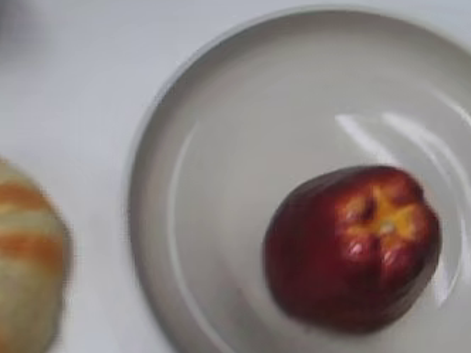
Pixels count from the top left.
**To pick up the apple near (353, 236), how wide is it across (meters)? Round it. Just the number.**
0.08

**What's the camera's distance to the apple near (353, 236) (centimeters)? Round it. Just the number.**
27

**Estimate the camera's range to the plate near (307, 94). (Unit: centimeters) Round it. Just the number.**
34

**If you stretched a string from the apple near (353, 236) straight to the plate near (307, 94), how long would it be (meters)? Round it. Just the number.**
0.10

